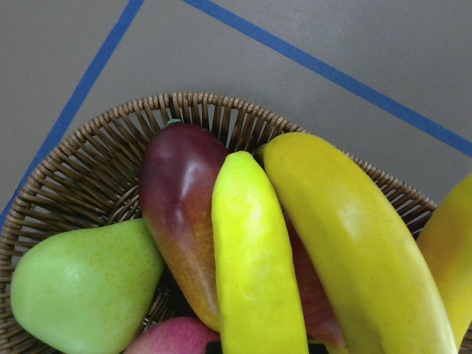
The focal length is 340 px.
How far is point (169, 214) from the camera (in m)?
0.177
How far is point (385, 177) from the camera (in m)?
0.206
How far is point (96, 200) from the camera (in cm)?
23.3
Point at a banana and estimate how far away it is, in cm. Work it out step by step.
Pixel: (376, 276)
Opposite edges: (316, 268), (406, 226)
Span in the image = √((406 − 316)² + (268 − 226)²) = 99 px
Real span ≈ 4.0 cm
Distance = focal length × real span / span in the image = 340 × 4.0 / 99 = 13.7 cm
